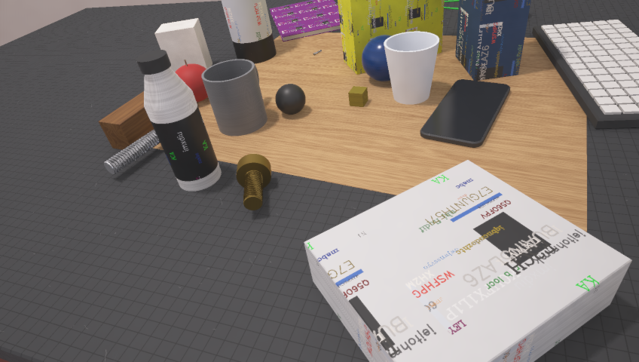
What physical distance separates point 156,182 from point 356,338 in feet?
1.070

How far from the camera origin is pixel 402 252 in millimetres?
300

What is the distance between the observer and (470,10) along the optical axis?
570mm

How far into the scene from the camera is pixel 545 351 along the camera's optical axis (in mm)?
278

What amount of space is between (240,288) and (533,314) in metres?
0.227

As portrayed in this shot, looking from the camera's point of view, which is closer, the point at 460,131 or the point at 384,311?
the point at 384,311

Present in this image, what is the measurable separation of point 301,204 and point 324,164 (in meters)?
0.071

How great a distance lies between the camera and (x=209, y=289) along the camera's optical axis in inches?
14.27

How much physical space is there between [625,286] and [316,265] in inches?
9.19

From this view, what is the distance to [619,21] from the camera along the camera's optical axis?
2.112 feet

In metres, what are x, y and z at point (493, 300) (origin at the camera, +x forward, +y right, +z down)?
(0.259, 0.110, 0.075)

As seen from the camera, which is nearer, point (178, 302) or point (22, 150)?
point (178, 302)

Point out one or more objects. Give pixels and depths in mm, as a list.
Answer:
- phone (466,113): 513 mm
- ball (290,99): 560 mm
- bottle (178,123): 425 mm
- block (358,96): 571 mm

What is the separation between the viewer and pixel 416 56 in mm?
514

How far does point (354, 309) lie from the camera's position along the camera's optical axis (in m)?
0.270

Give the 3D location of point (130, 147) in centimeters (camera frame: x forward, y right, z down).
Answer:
(52.4, -24.1, -4.3)

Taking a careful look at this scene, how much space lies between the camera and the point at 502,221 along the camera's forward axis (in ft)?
1.016

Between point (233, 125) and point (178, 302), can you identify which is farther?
point (233, 125)
